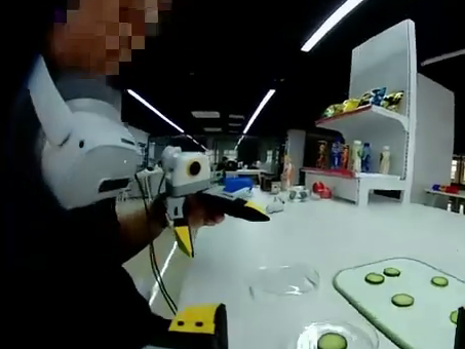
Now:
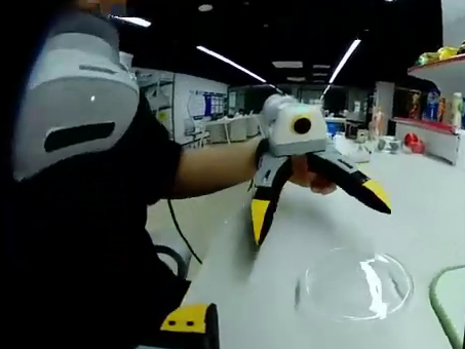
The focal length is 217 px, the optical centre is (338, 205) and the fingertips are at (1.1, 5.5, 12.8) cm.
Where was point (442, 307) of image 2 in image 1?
[343, 288]
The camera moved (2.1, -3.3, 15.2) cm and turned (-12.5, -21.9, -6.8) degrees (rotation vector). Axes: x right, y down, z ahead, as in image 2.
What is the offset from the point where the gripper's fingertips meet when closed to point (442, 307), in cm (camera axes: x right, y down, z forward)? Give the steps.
Match in image 1: (343, 288)
Lens distortion: too large to triangulate
Depth ≈ 17.3 cm
Right of the camera ≈ 10.0 cm
Down from the camera ≈ 9.8 cm
From the fingertips = (right, down, depth) - fingertips = (10.0, 9.8, 17.3) - (1.1, 5.5, 12.8) = (8.9, 4.3, 4.5) cm
Would the fingertips close on that exact spot? no
